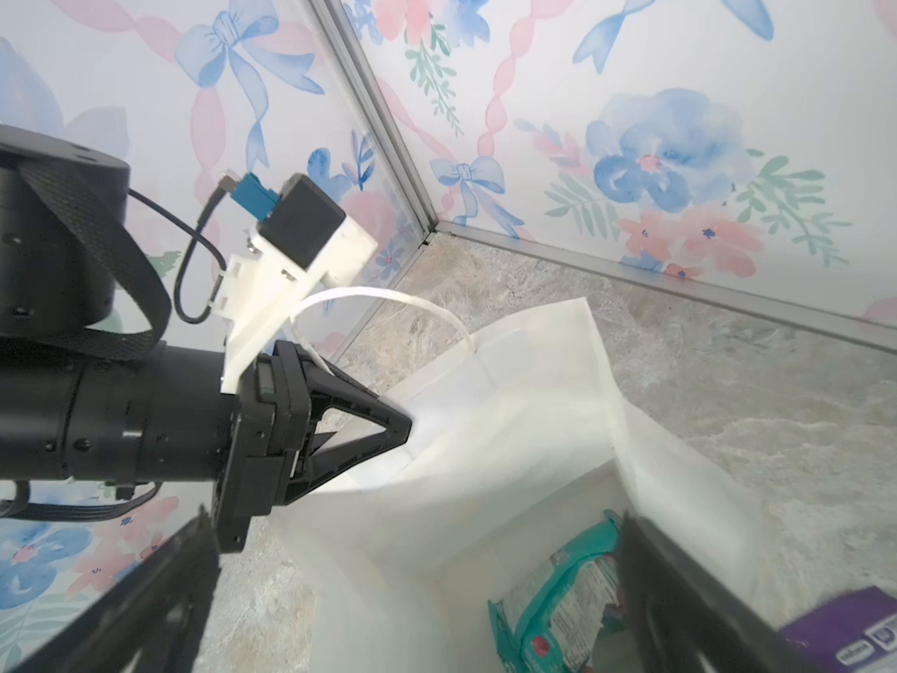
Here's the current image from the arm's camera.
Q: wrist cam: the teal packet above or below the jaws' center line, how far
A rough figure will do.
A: down: 246 millimetres
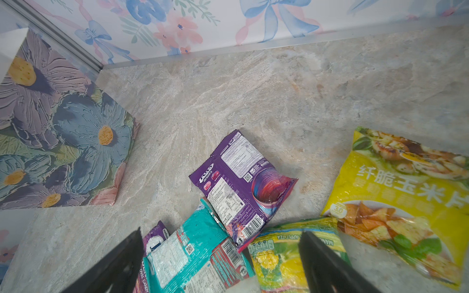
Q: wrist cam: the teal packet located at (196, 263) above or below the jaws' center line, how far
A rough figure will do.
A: down: 175 millimetres
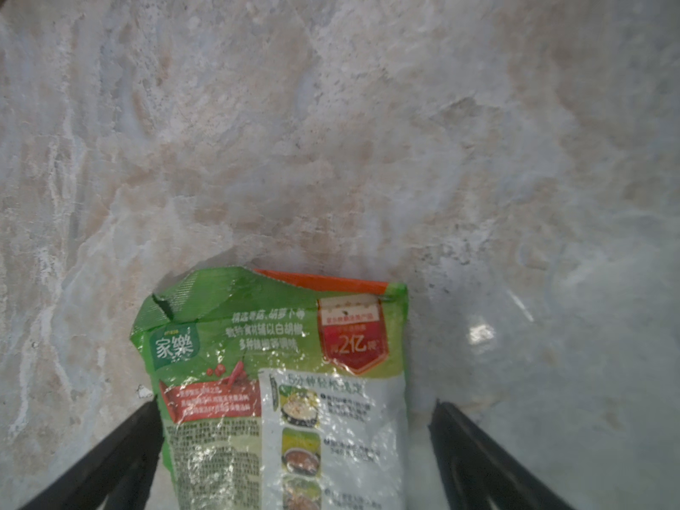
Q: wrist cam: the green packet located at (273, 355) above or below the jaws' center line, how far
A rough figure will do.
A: up: 4 millimetres
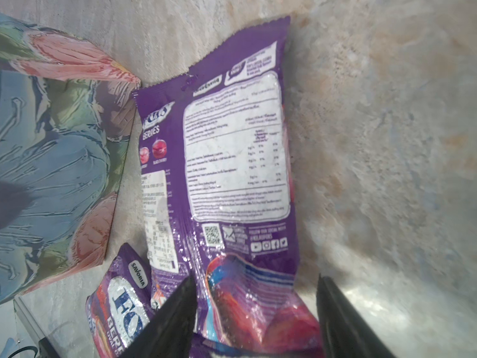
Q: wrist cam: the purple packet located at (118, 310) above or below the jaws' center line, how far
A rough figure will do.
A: down: 101 millimetres
